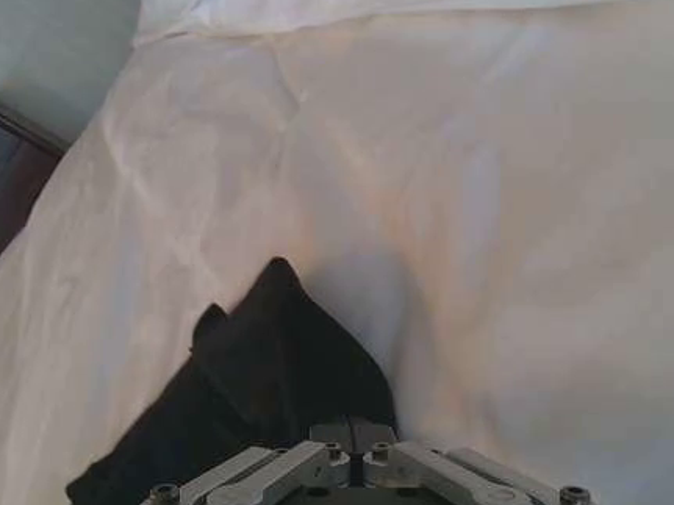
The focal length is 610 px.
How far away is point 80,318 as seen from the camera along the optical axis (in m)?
0.639

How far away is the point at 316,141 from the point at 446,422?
0.219 m

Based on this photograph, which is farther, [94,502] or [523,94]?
[94,502]

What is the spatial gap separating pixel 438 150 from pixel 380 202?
3.9 cm

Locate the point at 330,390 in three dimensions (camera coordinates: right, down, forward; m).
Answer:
(-0.003, 0.064, 0.280)

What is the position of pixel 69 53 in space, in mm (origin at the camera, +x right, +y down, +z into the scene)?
(-1341, -995, 3085)

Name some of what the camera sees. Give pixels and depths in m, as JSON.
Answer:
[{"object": "bunched sleeve", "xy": [280, 360], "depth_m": 0.298}]

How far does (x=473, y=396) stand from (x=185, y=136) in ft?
1.677

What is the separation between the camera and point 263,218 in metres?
0.406

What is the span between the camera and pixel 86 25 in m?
3.082

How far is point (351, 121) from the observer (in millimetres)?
383

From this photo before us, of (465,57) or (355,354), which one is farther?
(465,57)

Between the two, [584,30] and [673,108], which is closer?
[673,108]

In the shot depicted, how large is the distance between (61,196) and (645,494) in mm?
1154

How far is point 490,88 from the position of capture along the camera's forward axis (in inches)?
12.14

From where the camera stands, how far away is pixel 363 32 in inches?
18.31

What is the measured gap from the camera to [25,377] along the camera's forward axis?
0.690 m

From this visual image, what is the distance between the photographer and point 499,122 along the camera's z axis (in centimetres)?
29.0
